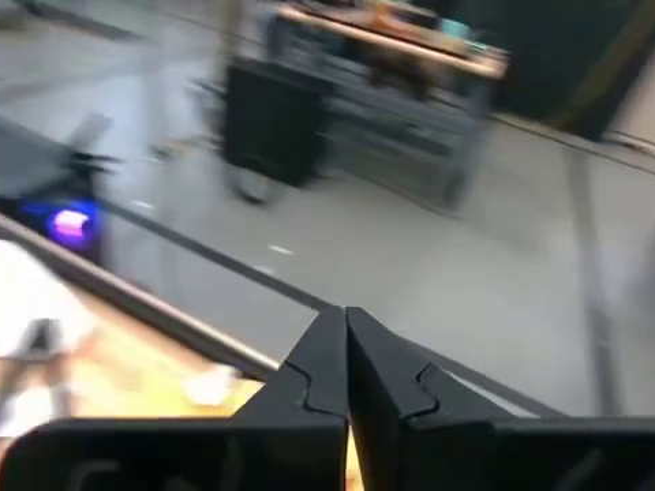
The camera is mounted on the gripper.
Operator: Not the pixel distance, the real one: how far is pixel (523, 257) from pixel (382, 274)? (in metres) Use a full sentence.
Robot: The 3D distance between pixel (523, 257) and pixel (382, 274) comes to 0.97 m.
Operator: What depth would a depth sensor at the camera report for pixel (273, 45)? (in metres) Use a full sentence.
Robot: Relative to the camera, pixel (273, 45) sits at a depth of 2.73 m.
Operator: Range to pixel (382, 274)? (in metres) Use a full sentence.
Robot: The range from the camera to pixel (382, 274) is 2.16 m.
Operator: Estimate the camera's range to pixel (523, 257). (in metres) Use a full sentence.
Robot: The camera is separated from pixel (523, 257) by 2.60 m.
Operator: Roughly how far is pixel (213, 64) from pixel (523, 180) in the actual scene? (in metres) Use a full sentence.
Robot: The segment joining pixel (213, 64) and pixel (523, 180) has a length of 2.84 m.
